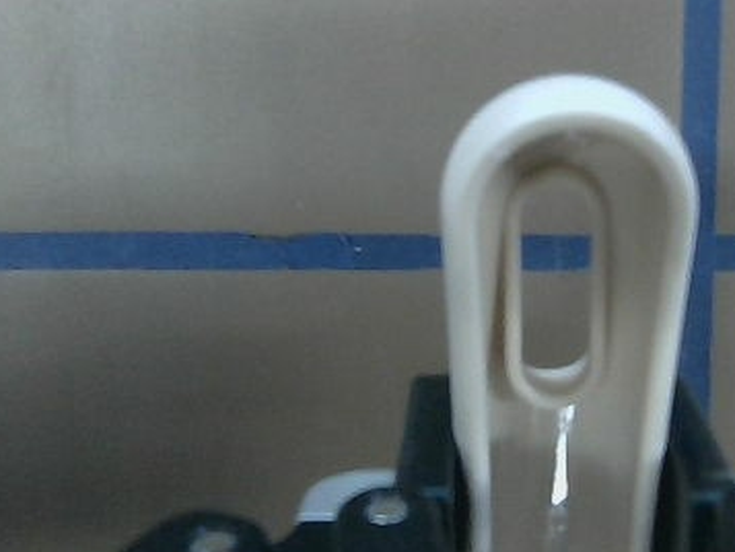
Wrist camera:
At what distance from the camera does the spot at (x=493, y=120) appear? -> 4.8in.
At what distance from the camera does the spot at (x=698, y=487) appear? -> 4.7in.
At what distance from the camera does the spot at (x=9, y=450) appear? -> 10.5in.
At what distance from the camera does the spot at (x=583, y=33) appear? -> 9.2in.
